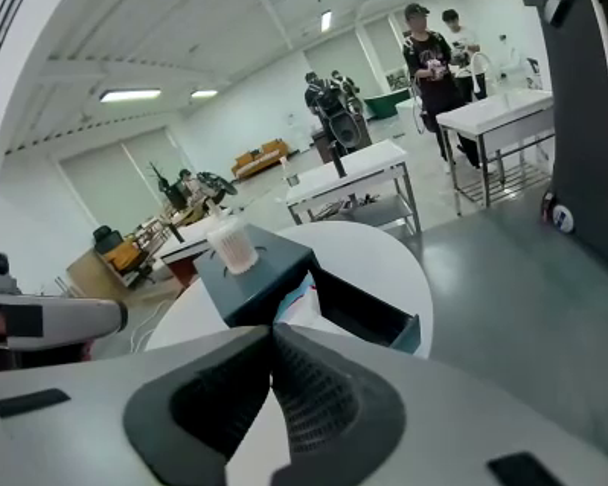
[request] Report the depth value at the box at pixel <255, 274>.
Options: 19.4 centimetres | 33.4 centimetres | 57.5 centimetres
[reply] 33.4 centimetres
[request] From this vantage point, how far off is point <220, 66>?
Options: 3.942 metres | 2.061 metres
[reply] 3.942 metres
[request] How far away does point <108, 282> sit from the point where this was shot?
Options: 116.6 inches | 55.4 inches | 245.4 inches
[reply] 116.6 inches
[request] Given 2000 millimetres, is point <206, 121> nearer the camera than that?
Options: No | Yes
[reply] No
